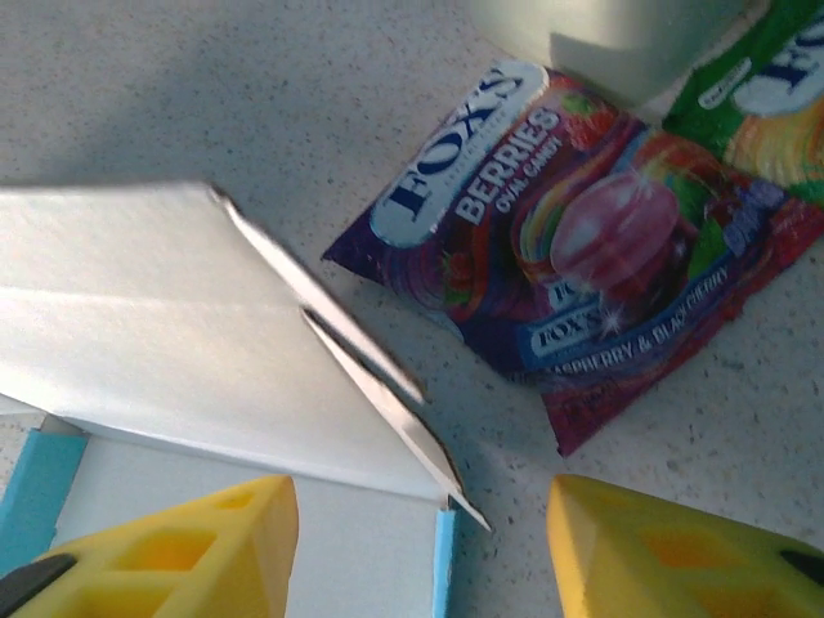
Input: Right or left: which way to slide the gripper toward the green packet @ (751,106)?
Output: Right, as far as I can tell.
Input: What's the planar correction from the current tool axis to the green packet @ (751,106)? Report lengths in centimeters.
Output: Move 13.1 centimeters right and 5.9 centimeters up.
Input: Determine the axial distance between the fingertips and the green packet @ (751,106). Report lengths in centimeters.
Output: It's 14.5 centimeters.
